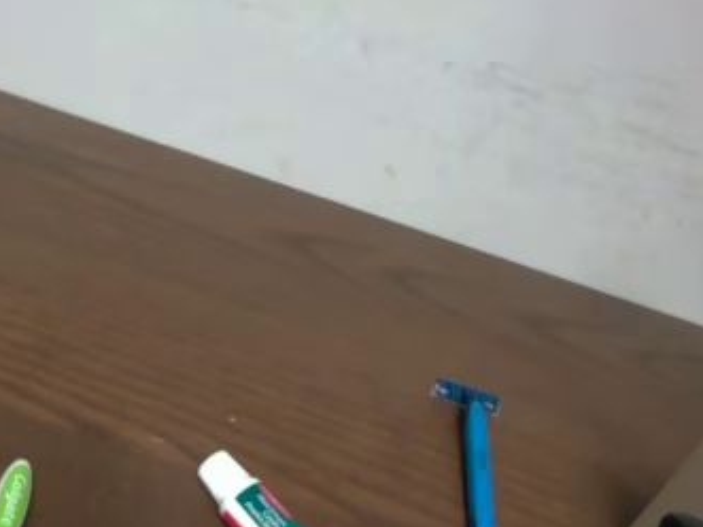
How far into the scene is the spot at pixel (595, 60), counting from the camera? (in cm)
Roughly 55.5 cm from the viewpoint.

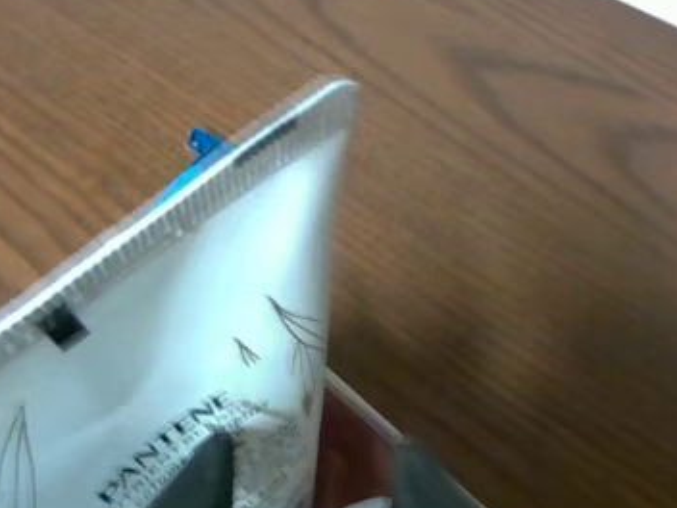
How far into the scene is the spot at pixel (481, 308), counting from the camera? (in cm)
Roughly 28.5 cm from the viewpoint.

